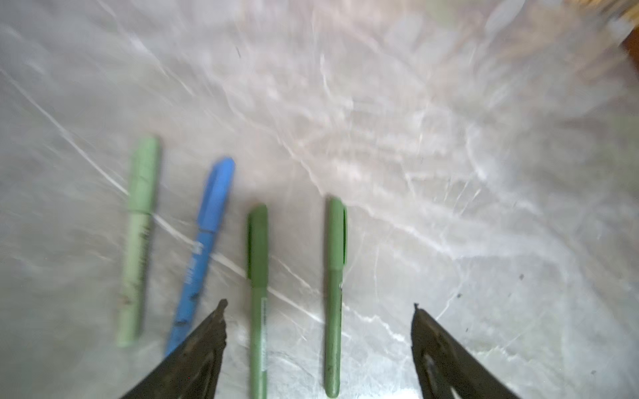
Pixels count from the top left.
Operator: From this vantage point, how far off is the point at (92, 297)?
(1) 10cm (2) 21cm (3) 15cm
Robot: 3
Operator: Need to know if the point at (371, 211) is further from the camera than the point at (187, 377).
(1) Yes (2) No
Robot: 1
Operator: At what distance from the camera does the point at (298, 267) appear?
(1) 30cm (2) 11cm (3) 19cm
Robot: 3
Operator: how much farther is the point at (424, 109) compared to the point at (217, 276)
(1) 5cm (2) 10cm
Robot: 2
